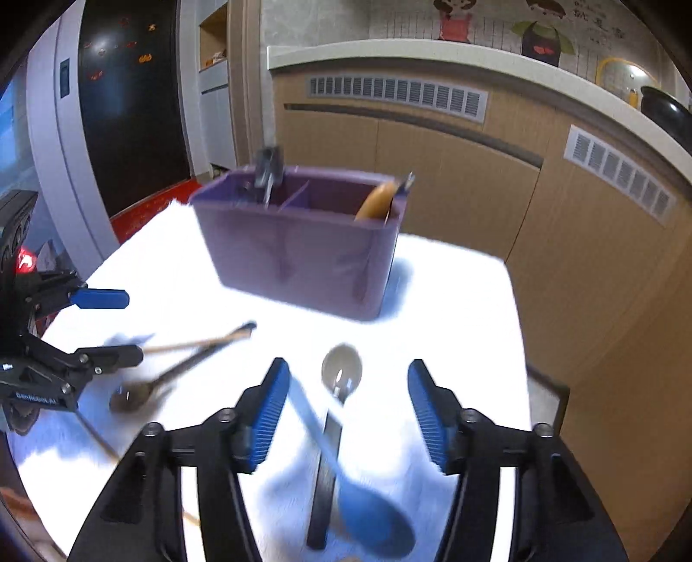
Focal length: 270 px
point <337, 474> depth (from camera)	0.148 m.
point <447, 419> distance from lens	0.074 m.
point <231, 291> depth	0.265 m.
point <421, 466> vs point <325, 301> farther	Point <325, 301>.
